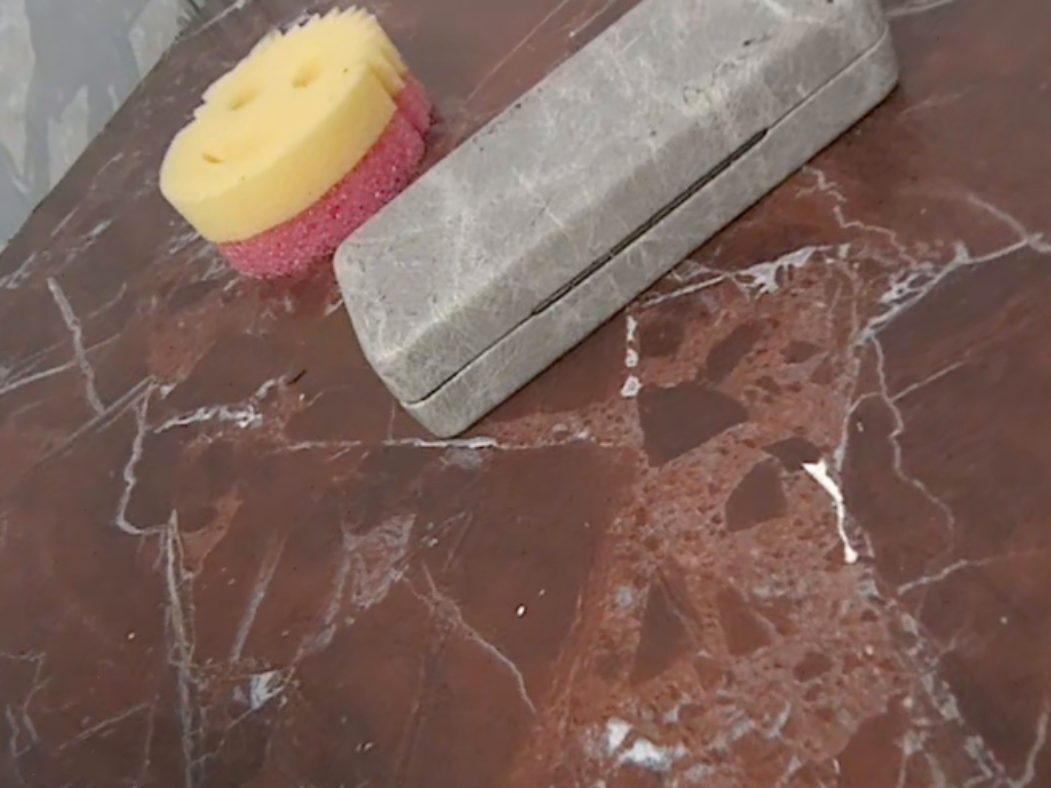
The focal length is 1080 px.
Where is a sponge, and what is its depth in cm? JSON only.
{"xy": [300, 149], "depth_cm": 37.4}
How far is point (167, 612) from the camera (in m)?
0.320
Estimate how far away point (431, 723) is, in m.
0.248
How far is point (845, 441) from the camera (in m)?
0.238
